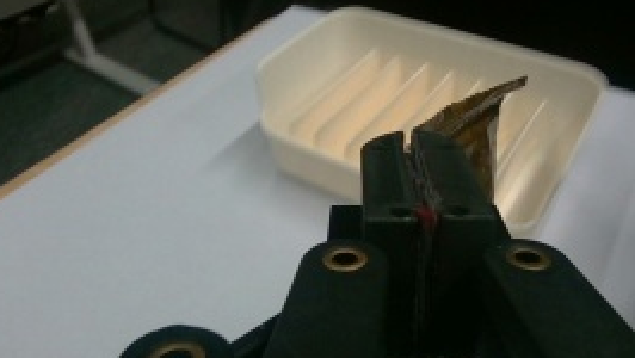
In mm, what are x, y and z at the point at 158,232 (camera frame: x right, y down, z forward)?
(-119, 40, 406)

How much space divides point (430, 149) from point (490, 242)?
0.03 m

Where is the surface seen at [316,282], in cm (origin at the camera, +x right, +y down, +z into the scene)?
(0.0, 1.3, 6.8)

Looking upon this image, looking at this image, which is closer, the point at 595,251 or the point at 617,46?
the point at 595,251

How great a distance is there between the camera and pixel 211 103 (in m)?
0.53

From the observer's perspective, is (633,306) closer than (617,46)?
Yes

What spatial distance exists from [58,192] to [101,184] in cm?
3.4

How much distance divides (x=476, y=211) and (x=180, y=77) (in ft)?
1.75

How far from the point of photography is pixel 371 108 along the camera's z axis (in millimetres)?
404

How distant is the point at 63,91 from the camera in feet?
5.91

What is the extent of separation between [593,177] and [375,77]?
0.20 metres

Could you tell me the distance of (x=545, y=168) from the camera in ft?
1.18

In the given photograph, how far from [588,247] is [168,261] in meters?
0.30

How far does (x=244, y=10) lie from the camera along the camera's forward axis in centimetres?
163.3

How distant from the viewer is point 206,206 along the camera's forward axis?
0.42 m

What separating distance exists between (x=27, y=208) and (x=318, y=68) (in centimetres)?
26.4

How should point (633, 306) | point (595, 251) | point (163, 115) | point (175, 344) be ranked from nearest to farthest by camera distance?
1. point (175, 344)
2. point (633, 306)
3. point (595, 251)
4. point (163, 115)

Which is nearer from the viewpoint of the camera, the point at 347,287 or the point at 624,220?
the point at 347,287

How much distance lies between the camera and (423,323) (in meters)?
0.08

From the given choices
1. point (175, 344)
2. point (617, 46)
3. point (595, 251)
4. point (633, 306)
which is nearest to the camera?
point (175, 344)

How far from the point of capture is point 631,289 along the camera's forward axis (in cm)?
33.2

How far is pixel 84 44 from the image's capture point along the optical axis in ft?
5.99

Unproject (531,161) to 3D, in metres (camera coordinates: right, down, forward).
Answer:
(0.159, -0.013, 0.373)
